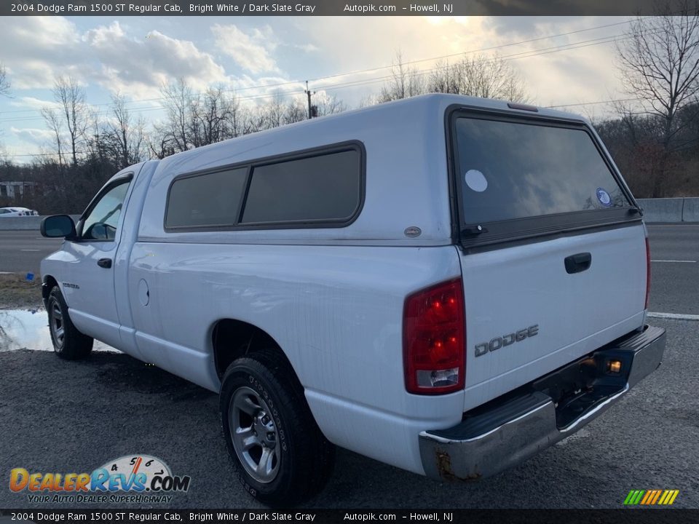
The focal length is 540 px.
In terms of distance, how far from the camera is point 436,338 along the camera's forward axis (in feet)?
7.15

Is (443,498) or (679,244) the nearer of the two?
(443,498)

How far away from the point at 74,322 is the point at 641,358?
189 inches

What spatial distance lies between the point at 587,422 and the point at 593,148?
1798 millimetres

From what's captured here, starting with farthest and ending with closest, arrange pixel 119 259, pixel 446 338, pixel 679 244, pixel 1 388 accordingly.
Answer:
pixel 679 244, pixel 1 388, pixel 119 259, pixel 446 338

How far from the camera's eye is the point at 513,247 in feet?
8.09

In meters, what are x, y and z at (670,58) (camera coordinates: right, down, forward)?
(16.11, -10.20, 26.89)

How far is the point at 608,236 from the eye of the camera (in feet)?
9.95

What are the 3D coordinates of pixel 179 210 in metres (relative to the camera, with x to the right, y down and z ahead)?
(-1.23, -0.37, 3.89)

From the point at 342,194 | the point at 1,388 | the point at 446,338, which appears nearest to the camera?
the point at 446,338

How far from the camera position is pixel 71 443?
3.79m

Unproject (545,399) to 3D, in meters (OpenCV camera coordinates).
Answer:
(0.90, 0.63, 2.45)

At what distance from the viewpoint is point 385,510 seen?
2.90 metres

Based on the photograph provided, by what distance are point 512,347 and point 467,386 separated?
32cm

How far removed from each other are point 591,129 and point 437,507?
8.44 feet

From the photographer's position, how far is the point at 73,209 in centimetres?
4200

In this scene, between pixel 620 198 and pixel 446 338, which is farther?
pixel 620 198

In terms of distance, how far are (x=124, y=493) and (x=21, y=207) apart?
51.0 metres

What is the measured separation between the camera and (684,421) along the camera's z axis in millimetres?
3668

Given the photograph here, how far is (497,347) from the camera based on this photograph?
236 cm

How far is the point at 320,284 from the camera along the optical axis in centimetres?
249

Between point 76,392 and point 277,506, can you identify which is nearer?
point 277,506

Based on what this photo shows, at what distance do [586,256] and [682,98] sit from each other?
30.7m
